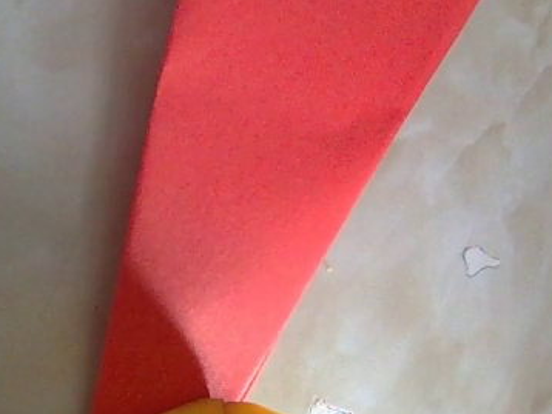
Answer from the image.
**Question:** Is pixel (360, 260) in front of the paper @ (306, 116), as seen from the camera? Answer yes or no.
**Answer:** no

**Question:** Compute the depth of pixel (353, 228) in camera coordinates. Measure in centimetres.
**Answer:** roughly 10.9 centimetres

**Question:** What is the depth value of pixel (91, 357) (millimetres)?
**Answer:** roughly 77 millimetres

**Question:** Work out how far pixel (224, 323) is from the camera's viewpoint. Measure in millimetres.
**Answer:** roughly 86 millimetres

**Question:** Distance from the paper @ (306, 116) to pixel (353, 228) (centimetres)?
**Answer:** roughly 2.9 centimetres

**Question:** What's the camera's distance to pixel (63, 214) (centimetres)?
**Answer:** roughly 7.2 centimetres

